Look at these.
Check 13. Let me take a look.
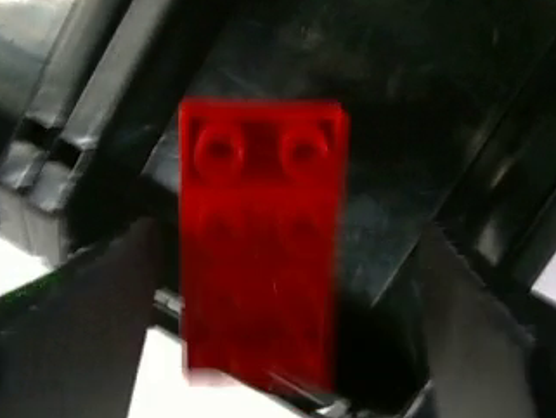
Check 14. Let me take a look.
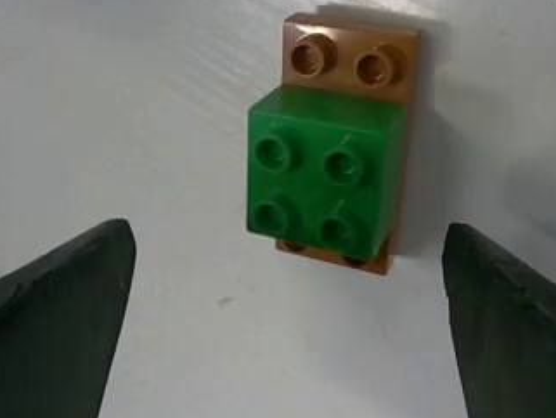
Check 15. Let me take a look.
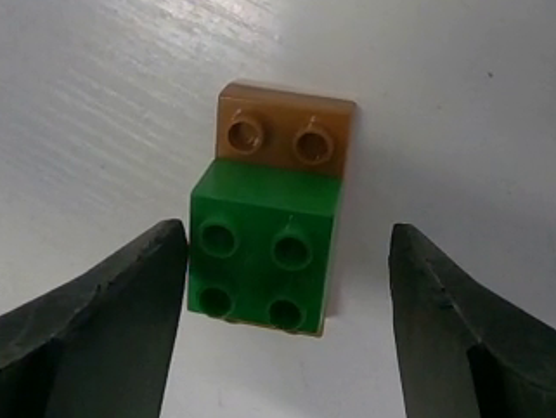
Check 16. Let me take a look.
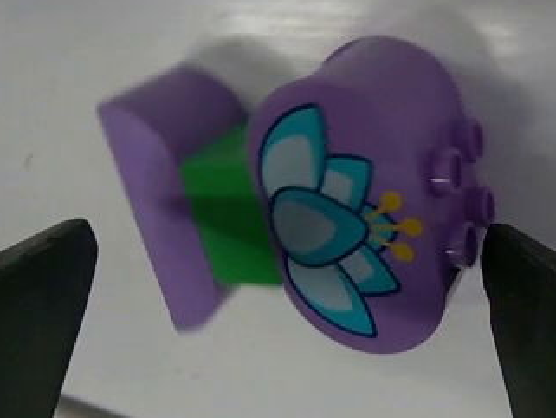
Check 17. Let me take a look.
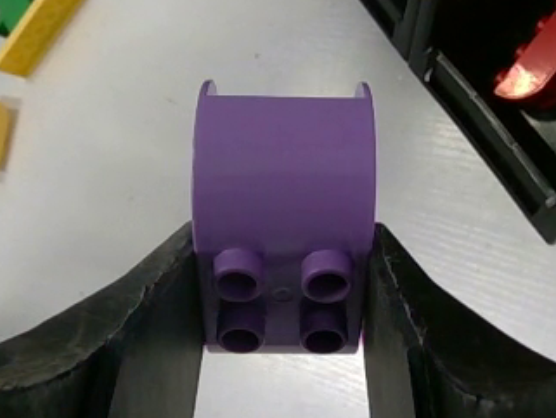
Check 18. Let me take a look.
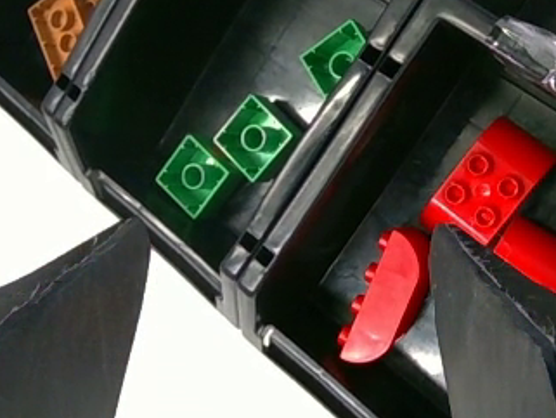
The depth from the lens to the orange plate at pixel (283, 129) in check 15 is 15.7 centimeters.
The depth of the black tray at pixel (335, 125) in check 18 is 26.1 centimeters.
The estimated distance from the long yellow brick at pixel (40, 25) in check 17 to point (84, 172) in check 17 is 13.0 centimeters.
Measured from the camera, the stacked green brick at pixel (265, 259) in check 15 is 15.2 centimeters away.
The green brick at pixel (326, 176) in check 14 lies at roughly 15.3 centimeters from the camera.
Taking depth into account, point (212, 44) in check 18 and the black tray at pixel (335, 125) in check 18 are 13.0 centimeters apart.
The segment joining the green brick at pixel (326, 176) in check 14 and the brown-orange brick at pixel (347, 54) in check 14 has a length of 3.0 centimeters.
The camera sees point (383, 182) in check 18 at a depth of 32.1 centimeters.
